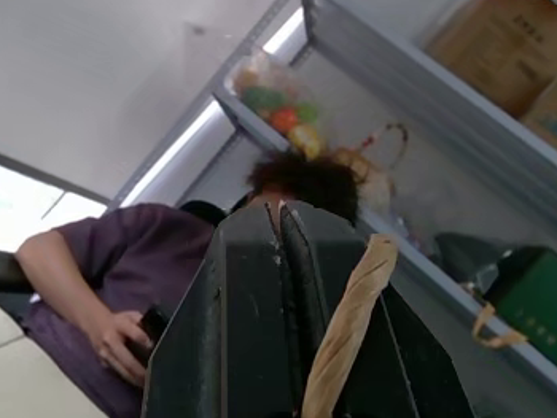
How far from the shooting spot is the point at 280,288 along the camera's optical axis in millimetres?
73

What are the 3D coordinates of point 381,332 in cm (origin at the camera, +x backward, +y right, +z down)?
(-6.9, 1.1, 1.3)

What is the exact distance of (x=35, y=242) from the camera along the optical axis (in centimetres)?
107.1

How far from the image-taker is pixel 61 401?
574 millimetres

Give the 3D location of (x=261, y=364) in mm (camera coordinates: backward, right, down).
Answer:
(-62, -2, 15)

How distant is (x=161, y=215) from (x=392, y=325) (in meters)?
1.139

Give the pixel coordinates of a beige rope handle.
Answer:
(338,342)

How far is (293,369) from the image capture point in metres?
0.064

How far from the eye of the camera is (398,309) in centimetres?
7.3

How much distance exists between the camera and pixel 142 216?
117.6 cm

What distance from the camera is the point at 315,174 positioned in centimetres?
112.6

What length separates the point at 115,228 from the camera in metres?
1.152
